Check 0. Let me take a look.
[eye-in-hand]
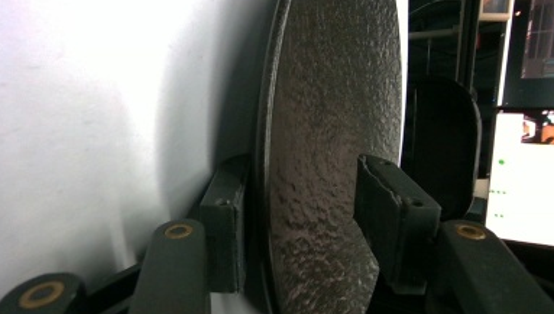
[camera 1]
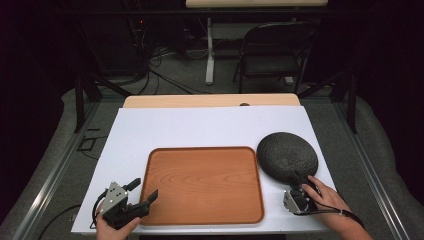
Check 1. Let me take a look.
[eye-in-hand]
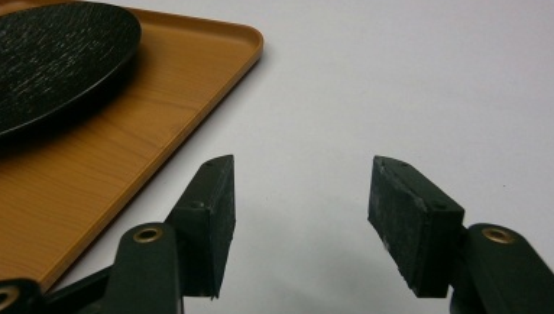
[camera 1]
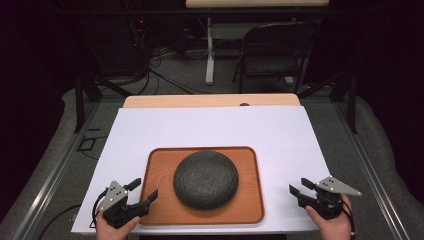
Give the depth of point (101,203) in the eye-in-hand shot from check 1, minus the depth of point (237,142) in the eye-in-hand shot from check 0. 0.077 meters
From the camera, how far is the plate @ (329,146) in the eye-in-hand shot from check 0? approximately 0.150 meters
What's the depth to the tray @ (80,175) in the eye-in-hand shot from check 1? approximately 0.187 meters
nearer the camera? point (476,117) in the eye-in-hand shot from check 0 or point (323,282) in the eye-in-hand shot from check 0 point (323,282) in the eye-in-hand shot from check 0
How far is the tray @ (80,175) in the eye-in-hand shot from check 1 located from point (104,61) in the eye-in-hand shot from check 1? approximately 0.107 meters
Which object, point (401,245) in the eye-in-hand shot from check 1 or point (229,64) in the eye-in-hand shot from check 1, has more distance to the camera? point (229,64) in the eye-in-hand shot from check 1
